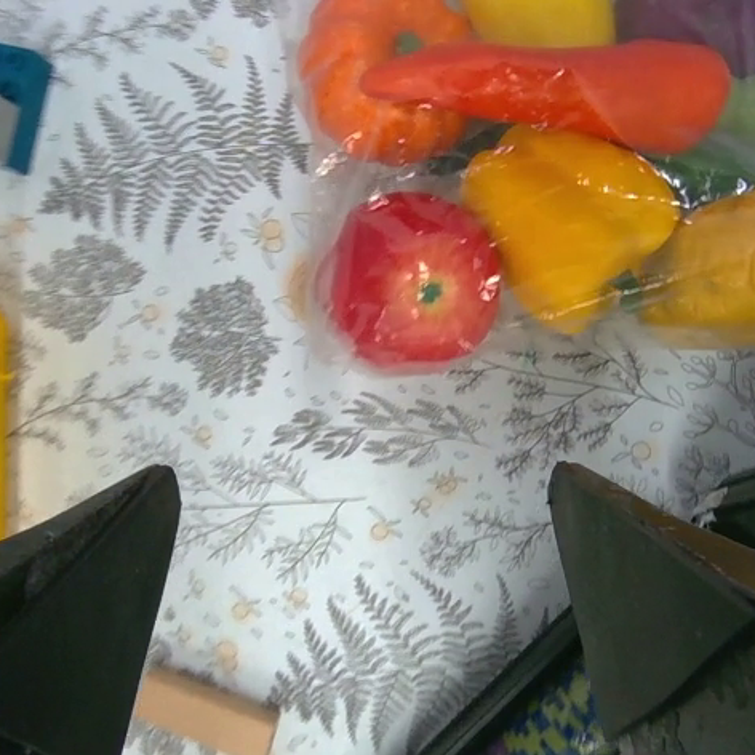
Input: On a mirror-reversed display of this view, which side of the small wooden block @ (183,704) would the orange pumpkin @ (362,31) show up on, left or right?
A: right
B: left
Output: B
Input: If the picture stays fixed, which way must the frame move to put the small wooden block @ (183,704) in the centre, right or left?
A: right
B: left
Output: B
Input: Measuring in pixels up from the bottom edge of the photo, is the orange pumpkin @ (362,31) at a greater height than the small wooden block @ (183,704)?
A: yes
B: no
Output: A
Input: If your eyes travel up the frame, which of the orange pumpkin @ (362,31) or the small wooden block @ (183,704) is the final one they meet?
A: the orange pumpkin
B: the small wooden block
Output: A
